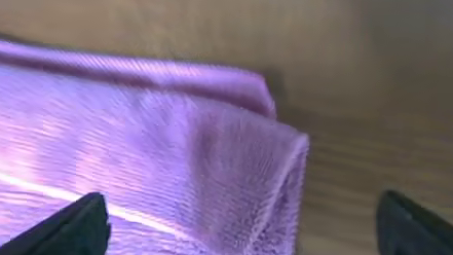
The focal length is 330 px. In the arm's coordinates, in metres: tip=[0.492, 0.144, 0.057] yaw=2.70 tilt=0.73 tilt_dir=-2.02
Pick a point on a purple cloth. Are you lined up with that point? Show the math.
Purple cloth: at (47, 125)
Spot straight below the gripper: (236, 210)
Offset right in the picture ≈ -0.090 m
Offset up in the picture ≈ 0.037 m
Picture right, in the arm's axes = (cos(yaw), sin(yaw)) = (cos(2.70), sin(2.70)) = (-0.904, 0.427)
Picture up, in the arm's axes = (-sin(yaw), cos(yaw)) = (-0.427, -0.904)
Move = offset right · picture right + offset up · picture up = -0.090 · (-0.904, 0.427) + 0.037 · (-0.427, -0.904) = (0.066, -0.072) m
Target = tip + move = (0.492, 0.144) + (0.066, -0.072) = (0.558, 0.072) m
Distance to move = √(0.066² + (-0.072)²) = 0.098 m
Lined up (within 0.02 m)? 0.098 ≥ 0.02, so no
